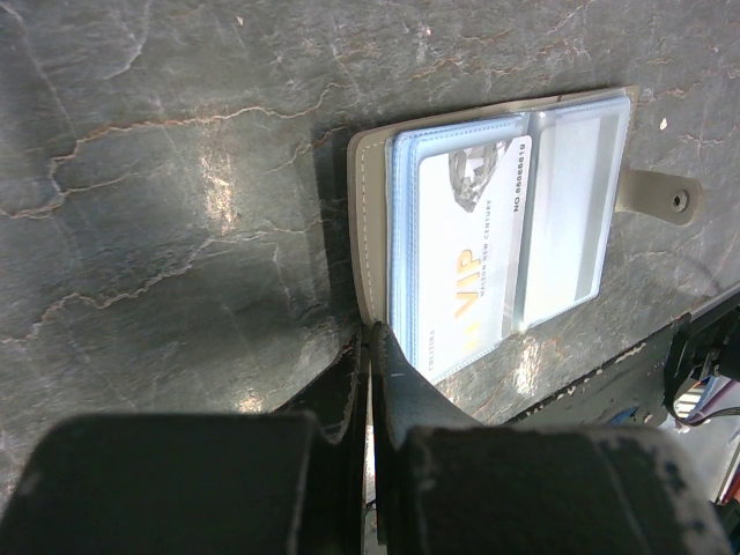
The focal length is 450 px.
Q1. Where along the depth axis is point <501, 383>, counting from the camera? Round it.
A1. It's 23 centimetres away.

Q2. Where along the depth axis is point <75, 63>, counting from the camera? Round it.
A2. It's 9 centimetres away.

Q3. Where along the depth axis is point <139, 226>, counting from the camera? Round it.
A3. It's 11 centimetres away.

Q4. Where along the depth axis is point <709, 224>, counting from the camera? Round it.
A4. It's 33 centimetres away.

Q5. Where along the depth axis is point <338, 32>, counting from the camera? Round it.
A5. It's 12 centimetres away.

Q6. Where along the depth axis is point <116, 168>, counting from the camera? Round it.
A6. It's 10 centimetres away.

